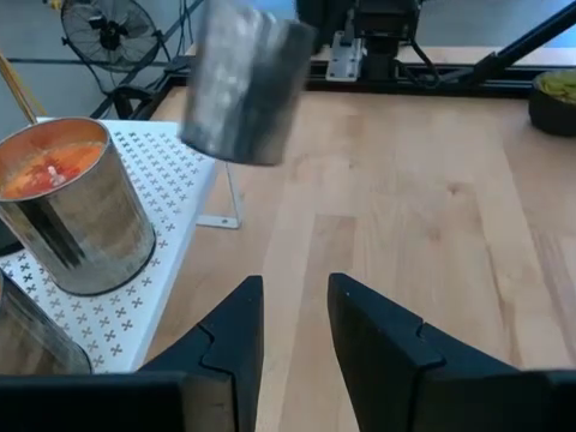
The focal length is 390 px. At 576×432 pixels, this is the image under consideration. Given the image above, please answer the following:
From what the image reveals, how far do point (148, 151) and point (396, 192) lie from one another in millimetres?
306

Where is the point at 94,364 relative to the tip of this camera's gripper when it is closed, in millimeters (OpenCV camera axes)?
(-112, 65, 102)

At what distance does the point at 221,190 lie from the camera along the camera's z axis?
51.2cm

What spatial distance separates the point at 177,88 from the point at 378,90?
0.354m

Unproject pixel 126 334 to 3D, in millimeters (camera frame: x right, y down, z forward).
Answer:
(-97, 71, 225)

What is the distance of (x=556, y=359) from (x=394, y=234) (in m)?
0.183

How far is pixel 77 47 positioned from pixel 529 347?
2797mm

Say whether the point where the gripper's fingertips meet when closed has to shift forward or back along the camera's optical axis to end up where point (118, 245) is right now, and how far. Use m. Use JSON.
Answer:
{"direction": "forward", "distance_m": 0.121}

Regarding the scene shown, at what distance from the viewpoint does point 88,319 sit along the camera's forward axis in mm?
232

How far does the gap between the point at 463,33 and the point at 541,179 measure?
224.0 centimetres

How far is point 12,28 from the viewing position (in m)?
3.096

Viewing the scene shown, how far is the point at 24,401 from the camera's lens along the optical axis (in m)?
0.034

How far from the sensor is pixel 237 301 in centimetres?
8.5

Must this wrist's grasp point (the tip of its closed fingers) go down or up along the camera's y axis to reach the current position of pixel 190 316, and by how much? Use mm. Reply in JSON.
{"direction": "down", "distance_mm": 82}

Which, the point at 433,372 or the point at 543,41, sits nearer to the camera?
the point at 433,372

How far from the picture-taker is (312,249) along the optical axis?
442 mm

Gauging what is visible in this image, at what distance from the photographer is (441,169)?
0.529 m

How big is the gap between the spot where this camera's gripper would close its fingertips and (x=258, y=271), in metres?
0.317

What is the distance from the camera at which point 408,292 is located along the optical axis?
40.2 centimetres

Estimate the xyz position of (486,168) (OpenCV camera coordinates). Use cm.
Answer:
(25.8, -6.2, 52.8)

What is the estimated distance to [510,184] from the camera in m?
0.506

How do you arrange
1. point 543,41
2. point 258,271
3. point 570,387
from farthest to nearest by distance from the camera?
point 543,41 → point 258,271 → point 570,387

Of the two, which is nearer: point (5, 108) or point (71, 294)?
point (71, 294)

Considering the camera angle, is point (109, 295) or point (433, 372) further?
point (109, 295)

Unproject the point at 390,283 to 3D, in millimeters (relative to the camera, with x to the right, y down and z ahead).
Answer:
(105, 70, 409)

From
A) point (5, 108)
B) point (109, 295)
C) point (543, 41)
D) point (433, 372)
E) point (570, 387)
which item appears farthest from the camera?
point (5, 108)

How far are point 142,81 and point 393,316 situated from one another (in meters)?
2.740
